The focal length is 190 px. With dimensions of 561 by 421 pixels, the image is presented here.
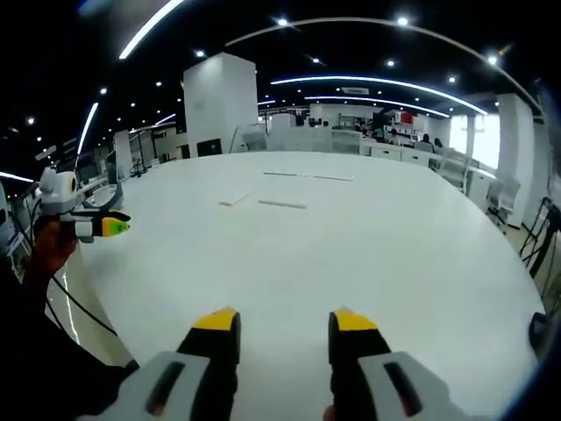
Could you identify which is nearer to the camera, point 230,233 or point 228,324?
point 228,324

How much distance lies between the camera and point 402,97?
3963 mm

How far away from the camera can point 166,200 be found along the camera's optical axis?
1.456 feet

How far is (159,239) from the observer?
0.876 ft

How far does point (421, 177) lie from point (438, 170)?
75.77 inches

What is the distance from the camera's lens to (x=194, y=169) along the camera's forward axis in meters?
0.847

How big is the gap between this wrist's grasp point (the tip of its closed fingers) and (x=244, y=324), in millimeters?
55

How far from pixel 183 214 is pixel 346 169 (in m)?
0.553

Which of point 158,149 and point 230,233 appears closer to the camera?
point 230,233

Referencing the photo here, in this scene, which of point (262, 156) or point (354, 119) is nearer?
point (262, 156)

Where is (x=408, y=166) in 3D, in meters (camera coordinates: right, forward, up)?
(0.674, 0.791, 0.301)

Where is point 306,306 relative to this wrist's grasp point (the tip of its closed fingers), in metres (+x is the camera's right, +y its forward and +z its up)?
(0.010, 0.027, -0.021)

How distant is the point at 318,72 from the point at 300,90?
1.430 meters

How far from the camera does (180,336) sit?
0.122m

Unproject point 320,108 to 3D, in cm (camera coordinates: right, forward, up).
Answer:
(122.5, 512.6, 371.8)

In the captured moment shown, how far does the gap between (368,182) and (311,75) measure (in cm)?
471.3

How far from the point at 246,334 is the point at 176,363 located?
90 mm

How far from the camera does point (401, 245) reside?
223mm

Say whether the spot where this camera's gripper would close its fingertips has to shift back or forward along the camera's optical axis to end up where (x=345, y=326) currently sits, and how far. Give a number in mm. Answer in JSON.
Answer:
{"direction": "back", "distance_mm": 47}

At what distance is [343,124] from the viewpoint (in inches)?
206.58

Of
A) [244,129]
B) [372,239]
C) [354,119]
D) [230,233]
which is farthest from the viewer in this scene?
[354,119]

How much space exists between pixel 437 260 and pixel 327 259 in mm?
160

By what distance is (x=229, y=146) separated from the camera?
2673mm

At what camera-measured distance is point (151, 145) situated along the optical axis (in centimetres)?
436.6

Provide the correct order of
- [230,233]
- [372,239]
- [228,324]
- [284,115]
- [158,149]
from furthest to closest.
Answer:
[158,149] > [284,115] > [230,233] > [372,239] > [228,324]

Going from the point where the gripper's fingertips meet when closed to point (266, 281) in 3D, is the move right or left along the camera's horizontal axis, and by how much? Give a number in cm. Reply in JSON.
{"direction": "left", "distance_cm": 2.8}

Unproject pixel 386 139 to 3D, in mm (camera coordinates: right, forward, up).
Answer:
(2865, 4195, 2292)
